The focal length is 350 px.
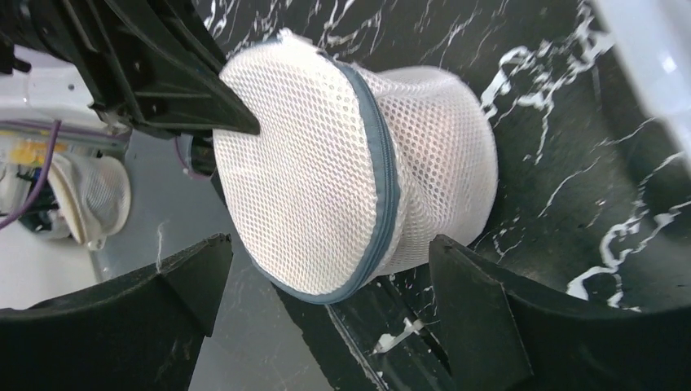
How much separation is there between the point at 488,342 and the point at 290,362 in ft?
1.161

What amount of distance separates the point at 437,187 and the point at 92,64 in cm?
21.7

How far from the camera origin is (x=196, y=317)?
0.113 m

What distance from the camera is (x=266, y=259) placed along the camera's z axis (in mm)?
246

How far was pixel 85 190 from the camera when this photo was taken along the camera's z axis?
0.622 metres

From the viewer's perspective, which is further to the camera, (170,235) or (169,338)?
(170,235)

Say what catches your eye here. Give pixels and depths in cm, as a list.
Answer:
- bag (326,179): 19.4 cm

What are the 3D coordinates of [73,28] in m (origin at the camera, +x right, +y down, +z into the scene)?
(-0.151, -0.095, 0.194)

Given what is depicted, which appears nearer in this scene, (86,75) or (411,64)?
(86,75)

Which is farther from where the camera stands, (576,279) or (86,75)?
(576,279)

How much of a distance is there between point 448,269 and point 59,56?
0.882 feet

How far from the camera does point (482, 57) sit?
28.6 cm

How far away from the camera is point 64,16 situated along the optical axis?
18.9cm

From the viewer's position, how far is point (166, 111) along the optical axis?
9.40 inches

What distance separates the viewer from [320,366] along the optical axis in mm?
368

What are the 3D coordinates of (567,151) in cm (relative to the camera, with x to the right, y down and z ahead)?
(15.5, -3.3, 24.5)

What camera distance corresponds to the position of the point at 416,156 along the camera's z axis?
19.1cm

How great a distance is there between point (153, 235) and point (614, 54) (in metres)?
0.675
